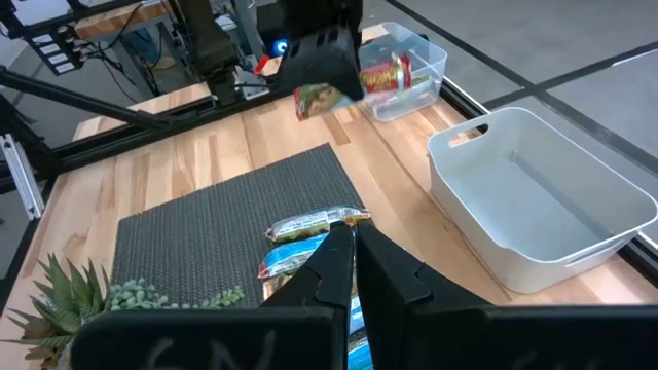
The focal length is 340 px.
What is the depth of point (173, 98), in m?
0.775
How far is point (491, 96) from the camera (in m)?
1.921
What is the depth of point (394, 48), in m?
0.704
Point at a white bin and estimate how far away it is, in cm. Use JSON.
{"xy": [547, 211], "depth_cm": 39.7}
